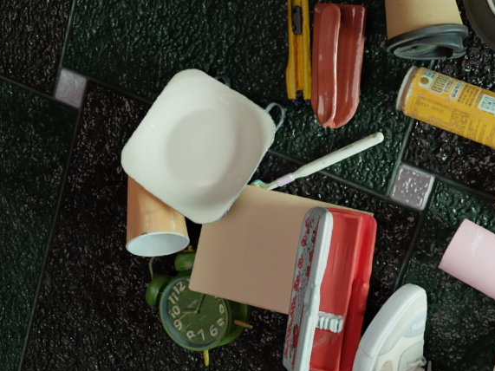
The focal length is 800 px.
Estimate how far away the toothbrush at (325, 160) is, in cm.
98.4
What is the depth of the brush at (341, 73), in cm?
93.0
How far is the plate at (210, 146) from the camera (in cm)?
99.1
